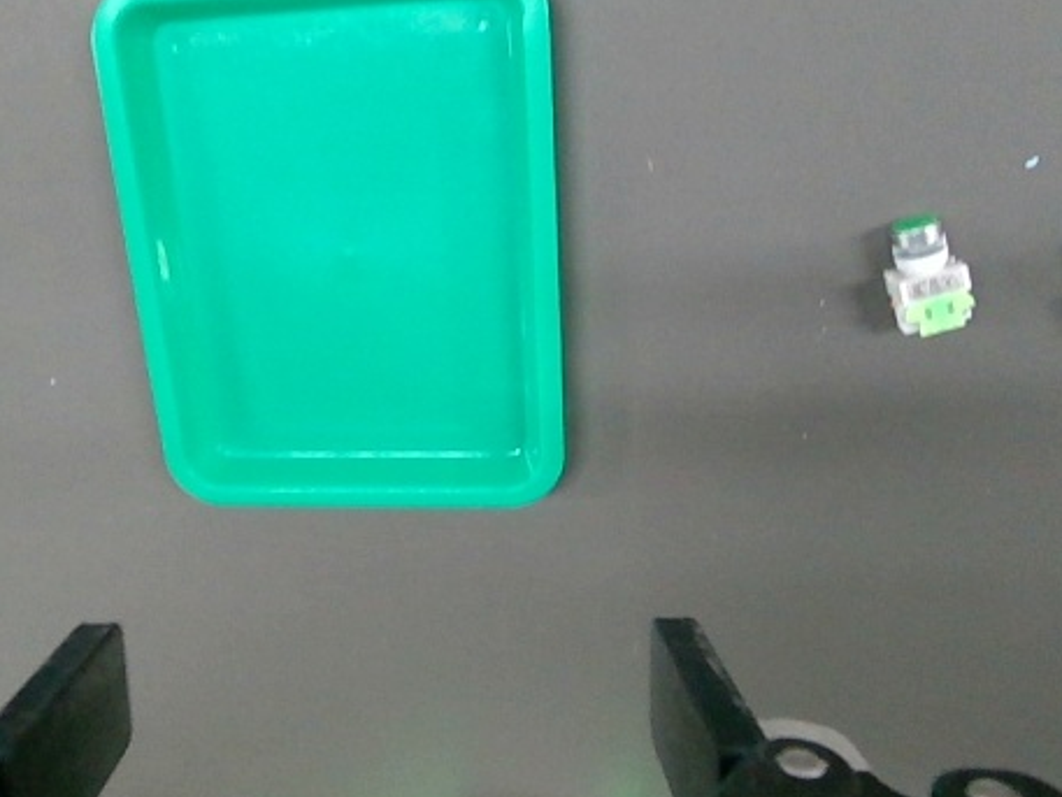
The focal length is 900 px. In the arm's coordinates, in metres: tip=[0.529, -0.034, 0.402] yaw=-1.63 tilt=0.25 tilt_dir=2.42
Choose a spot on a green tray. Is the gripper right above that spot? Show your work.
Green tray: at (331, 131)
Spot straight below the gripper: (531, 264)
Gap right in the image ≈ -0.123 m
Gap up in the image ≈ 0.076 m
Image right, in the arm's axes = (cos(yaw), sin(yaw)) = (cos(-1.63), sin(-1.63)) = (-0.059, -0.998)
Image up, in the arm's axes = (-sin(yaw), cos(yaw)) = (0.998, -0.059)
Move = gap right * image right + gap up * image up = -0.123 * (-0.059, -0.998) + 0.076 * (0.998, -0.059) = (0.083, 0.118) m
Target = tip + move = (0.529, -0.034) + (0.083, 0.118) = (0.612, 0.084) m
Length of the move = sqrt(0.083^2 + 0.118^2) = 0.144 m
Lined up (within 0.02 m)? 0.144 >= 0.02, so no
